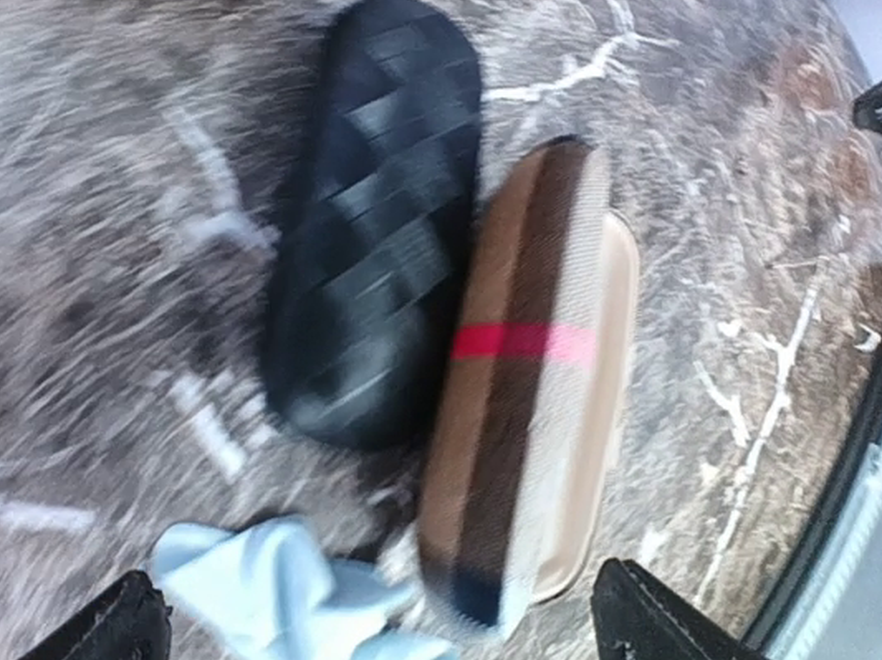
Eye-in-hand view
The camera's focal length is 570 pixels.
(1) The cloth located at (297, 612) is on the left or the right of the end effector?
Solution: left
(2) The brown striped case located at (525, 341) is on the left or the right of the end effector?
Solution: right
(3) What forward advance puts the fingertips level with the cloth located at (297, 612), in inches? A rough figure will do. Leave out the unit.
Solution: 2
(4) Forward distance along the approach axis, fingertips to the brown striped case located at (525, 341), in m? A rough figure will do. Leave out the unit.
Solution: 0.07
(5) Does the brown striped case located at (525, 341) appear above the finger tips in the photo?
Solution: yes
